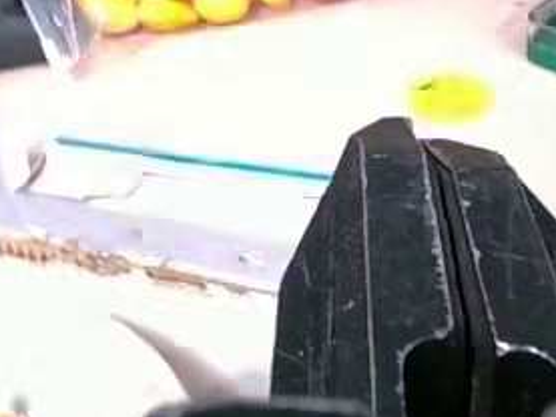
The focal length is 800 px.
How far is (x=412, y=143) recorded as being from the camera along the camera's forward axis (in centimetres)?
8.6

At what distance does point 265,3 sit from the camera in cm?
50.8

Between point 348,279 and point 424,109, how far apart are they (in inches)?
14.19

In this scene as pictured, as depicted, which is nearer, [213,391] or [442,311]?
[442,311]

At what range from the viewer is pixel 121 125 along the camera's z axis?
0.442 metres

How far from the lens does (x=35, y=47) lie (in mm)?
488

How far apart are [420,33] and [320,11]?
0.073 m

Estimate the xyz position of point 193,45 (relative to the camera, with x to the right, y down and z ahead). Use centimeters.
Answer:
(-5.2, -10.3, 49.8)

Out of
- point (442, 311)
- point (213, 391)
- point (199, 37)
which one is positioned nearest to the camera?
point (442, 311)

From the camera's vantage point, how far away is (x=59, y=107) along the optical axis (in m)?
0.463

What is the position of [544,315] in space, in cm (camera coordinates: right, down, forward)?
(2.2, 0.9, 6.5)

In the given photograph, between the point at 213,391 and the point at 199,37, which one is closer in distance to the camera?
the point at 213,391

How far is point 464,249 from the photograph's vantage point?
0.236 feet

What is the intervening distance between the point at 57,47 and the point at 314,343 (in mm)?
442

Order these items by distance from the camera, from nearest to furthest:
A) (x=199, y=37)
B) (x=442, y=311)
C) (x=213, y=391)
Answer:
(x=442, y=311)
(x=213, y=391)
(x=199, y=37)

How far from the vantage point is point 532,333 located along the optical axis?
6.4 centimetres

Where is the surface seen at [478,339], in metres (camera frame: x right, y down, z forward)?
(0.017, 0.011, 0.065)

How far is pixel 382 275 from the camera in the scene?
0.067 meters

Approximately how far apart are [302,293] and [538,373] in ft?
0.070

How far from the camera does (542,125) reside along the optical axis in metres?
0.392

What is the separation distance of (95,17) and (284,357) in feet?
1.489

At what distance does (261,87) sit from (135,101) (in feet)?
0.237
